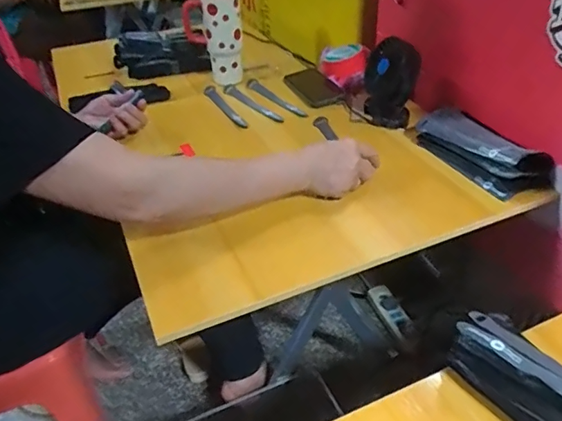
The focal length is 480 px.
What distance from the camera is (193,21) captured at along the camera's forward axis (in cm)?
135.5

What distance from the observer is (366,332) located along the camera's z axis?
1.187 m

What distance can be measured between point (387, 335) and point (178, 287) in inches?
28.13

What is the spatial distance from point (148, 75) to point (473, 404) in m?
1.215

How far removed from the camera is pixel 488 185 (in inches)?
29.54

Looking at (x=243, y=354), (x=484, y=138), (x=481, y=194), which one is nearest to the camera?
(x=481, y=194)

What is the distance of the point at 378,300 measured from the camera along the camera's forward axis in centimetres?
124.0

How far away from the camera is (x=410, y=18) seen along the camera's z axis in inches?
42.46

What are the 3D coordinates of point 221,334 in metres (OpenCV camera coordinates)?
(-0.148, 0.309, 1.213)

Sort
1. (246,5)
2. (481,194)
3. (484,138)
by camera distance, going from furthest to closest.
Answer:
(246,5) → (484,138) → (481,194)

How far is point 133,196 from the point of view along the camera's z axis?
0.588 meters

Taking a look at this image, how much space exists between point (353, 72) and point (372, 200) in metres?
0.494

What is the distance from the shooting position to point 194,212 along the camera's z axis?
642 mm

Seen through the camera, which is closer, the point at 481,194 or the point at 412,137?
the point at 481,194

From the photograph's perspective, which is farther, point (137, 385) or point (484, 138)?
point (137, 385)

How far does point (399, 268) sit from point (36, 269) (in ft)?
2.821

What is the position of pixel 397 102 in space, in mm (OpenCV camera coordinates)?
(218, -201, 908)

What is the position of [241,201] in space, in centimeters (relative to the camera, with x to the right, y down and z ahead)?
(-5.5, -1.3, 67.1)

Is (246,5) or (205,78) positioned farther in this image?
(246,5)

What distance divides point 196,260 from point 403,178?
0.338 m

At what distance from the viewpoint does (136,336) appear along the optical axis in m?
1.273

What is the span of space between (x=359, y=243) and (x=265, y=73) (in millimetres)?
757

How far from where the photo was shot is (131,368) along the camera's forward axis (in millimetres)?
1191
